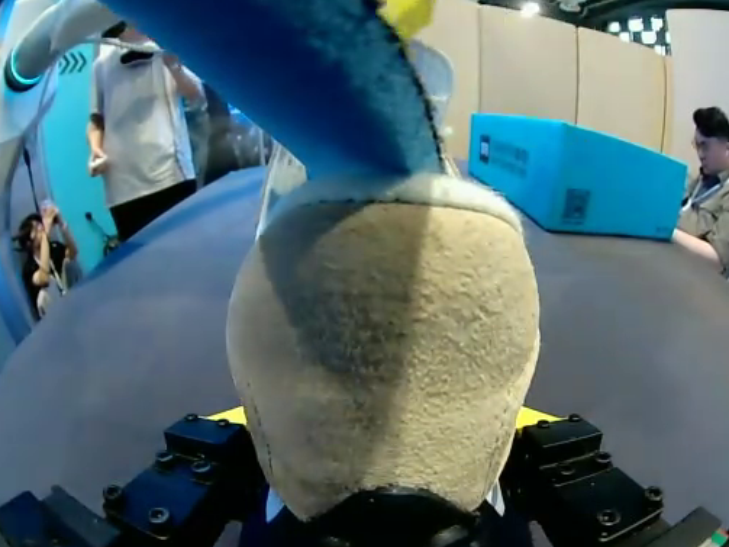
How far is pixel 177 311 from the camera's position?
223mm

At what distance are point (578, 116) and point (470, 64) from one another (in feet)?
3.14

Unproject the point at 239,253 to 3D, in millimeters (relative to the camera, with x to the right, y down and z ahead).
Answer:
(-135, -23, 312)

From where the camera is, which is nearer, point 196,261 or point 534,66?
point 196,261

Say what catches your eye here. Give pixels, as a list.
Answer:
- blue underside (264, 35)

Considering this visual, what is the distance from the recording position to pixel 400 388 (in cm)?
5.1

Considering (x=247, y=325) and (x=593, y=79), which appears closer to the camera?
(x=247, y=325)

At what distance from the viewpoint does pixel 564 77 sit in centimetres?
160.1

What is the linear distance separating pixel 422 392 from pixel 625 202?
449mm

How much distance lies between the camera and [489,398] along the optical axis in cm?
5.3

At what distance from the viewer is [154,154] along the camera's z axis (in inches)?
33.61

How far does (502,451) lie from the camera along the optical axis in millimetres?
56

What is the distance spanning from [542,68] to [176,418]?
262.0 cm

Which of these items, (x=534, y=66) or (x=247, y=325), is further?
(x=534, y=66)

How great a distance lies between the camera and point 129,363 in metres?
0.17

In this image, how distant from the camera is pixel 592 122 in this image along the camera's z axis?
168.1cm

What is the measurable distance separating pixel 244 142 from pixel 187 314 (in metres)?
2.07

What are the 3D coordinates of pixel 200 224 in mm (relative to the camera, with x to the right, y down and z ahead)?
(-254, -79, 422)
